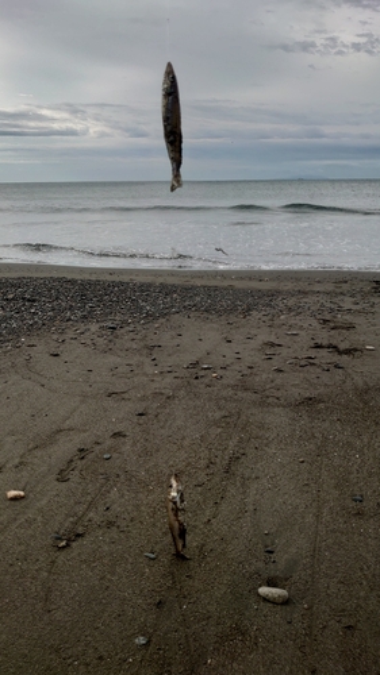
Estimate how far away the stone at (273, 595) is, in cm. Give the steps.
Edge pixels: (257, 591), (288, 598)
Real size ≈ 17.0 cm
Size in the image = √((288 - 257)² + (598 - 591)²) = 32 px
Focal length ≈ 580 px
Depth = focal length × real size / size in the image = 580 × 17.0 / 32 = 308.1 cm
